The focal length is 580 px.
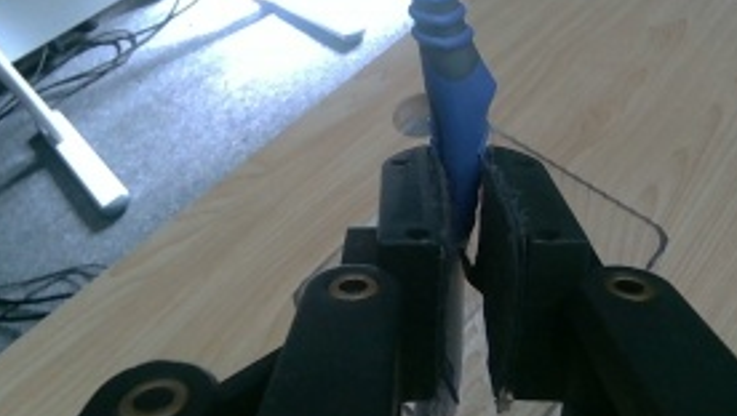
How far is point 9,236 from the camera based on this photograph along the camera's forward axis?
142.6 centimetres

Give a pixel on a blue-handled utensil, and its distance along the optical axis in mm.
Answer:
(449,100), 92 mm

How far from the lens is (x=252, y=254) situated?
384 millimetres

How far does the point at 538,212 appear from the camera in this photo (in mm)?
82

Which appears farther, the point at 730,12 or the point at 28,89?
the point at 28,89

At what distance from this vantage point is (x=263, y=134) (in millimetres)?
1438

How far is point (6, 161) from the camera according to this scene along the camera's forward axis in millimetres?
1622

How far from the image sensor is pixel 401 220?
83 mm

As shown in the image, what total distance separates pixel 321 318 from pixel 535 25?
0.45 metres

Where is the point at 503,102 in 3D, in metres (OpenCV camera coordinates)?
(0.099, -0.077, 0.416)

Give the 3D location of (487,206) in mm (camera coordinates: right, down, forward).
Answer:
(20, 0, 95)

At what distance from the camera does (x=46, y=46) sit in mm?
1868

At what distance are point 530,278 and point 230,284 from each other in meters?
0.32

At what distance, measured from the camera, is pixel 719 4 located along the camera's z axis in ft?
1.41

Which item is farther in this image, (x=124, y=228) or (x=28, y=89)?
(x=28, y=89)

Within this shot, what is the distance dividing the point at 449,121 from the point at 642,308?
0.04 meters

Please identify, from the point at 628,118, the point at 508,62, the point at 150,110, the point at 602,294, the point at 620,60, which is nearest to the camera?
the point at 602,294

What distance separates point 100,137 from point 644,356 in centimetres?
170.5
